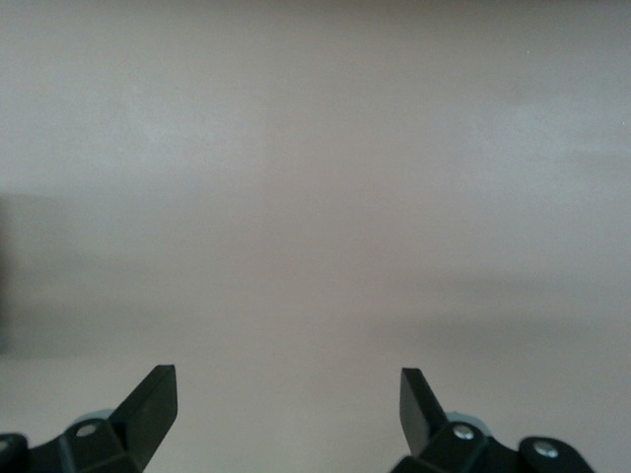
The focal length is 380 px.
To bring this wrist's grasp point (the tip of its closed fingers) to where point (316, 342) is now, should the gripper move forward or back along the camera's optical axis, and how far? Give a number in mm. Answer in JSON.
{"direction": "forward", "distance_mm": 417}

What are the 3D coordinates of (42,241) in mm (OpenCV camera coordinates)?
(-416, 6, 572)

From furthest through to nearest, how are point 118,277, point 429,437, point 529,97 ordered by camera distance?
point 118,277, point 529,97, point 429,437

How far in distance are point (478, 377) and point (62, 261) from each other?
2.164 feet

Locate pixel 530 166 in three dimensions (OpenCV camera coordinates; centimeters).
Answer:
(30.7, -10.4, 54.5)

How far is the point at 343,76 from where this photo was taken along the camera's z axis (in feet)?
1.762

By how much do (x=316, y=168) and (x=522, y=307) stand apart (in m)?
0.371

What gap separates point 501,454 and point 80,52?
66.9 centimetres

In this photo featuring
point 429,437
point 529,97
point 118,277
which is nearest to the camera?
point 429,437

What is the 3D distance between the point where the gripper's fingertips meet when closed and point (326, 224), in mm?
406

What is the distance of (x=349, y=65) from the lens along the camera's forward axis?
535 mm

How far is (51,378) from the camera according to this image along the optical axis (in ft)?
1.954

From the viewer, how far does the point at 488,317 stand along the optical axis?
57.2cm

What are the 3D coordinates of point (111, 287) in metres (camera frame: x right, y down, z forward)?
(-0.314, 0.075, 0.578)

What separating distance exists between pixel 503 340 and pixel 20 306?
0.743m

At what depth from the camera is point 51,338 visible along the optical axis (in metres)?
0.588

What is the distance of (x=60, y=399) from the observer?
1.966 ft

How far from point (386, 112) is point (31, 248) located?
0.569 m

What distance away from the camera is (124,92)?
0.545 metres

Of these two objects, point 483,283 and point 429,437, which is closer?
point 429,437

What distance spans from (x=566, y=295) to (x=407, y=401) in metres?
0.545

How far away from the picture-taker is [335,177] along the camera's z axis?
0.553 m

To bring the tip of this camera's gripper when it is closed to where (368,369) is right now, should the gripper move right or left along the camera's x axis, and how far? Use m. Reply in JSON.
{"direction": "right", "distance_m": 0.088}

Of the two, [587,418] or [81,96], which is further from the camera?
[587,418]

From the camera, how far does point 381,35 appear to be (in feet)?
1.738

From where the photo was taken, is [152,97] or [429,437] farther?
[152,97]

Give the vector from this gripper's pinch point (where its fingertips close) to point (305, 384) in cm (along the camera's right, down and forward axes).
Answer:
(-0.9, 16.7, 42.5)
